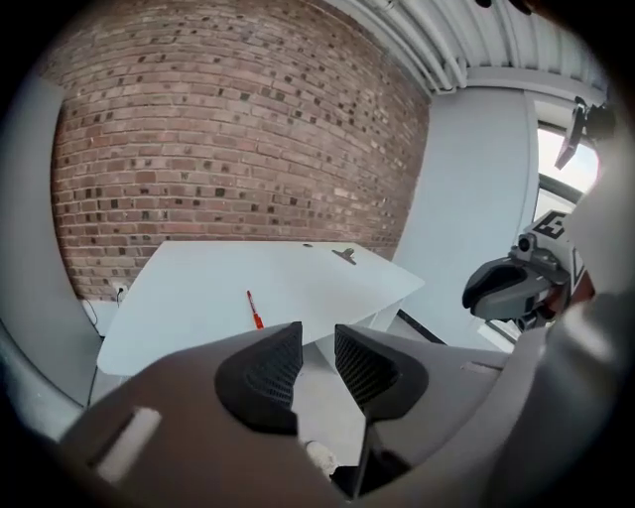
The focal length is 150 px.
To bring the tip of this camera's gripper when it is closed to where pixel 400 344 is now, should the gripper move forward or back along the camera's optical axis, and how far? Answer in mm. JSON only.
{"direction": "back", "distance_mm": 52}

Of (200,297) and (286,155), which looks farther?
(286,155)

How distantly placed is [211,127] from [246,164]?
0.785ft

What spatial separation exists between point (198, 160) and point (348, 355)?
82.7 cm

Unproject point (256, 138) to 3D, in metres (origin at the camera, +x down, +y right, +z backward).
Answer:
(-0.536, -0.284, -0.585)

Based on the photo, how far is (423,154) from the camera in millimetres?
1249

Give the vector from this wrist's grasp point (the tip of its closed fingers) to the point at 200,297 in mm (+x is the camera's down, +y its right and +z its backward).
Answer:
(68, -312, -219)

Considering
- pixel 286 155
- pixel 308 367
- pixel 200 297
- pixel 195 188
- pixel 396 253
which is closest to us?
pixel 200 297

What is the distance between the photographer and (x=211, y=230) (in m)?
0.653

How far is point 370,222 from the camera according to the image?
3.990 feet

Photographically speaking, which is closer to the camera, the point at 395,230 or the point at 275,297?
the point at 275,297

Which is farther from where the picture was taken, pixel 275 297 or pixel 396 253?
pixel 396 253

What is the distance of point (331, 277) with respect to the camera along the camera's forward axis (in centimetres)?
59.6

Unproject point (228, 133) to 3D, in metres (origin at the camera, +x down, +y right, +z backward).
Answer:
(-0.533, -0.396, -0.515)

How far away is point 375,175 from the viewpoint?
103.7 cm

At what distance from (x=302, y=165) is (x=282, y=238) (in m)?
0.432

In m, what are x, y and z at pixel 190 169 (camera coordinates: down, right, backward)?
(-0.363, -0.557, -0.495)

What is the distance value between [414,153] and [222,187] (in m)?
1.654

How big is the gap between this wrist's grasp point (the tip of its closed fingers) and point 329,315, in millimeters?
312

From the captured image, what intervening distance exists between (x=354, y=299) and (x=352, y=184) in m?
0.798

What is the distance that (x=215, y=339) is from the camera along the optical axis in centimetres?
24.2

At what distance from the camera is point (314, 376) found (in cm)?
82.6

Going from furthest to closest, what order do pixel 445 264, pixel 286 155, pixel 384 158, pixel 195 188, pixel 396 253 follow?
pixel 396 253
pixel 445 264
pixel 384 158
pixel 286 155
pixel 195 188

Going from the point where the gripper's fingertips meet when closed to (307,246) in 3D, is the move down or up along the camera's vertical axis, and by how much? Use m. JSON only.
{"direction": "up", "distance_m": 0.081}

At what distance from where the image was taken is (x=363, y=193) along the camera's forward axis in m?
1.052

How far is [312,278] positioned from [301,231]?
1.407ft

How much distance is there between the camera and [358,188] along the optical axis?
100.8 centimetres
